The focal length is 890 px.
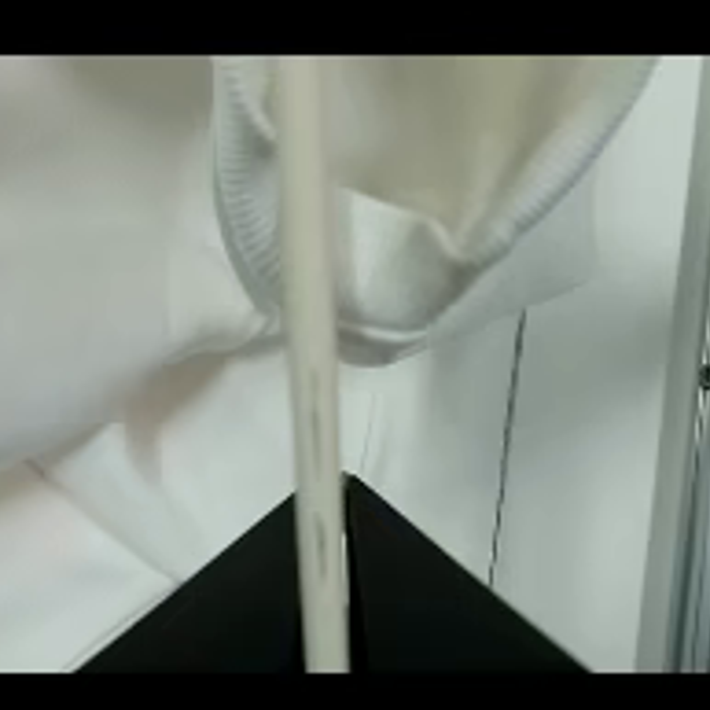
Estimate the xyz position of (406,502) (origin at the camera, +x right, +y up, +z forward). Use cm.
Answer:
(1.9, -5.4, 32.5)

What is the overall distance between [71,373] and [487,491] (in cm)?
15.7

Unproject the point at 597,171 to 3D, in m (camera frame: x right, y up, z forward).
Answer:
(0.094, 0.072, 0.351)

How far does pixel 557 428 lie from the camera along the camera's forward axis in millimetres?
341

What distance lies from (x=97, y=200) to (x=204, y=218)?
0.04m

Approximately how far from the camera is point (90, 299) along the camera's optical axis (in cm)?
29.8

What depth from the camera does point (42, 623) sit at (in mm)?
293

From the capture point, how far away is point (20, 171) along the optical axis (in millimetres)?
296

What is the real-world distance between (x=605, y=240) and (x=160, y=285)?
17.1cm

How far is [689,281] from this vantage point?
354 mm

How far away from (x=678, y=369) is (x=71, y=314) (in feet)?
0.75

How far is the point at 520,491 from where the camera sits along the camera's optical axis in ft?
1.10

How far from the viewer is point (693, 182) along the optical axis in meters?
0.36

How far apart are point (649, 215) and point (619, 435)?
87mm

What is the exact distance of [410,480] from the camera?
0.33 meters

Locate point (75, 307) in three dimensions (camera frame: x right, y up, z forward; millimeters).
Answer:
(-95, 16, 296)

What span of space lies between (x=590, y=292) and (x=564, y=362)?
0.096 ft

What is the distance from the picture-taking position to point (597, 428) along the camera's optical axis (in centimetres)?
34.4
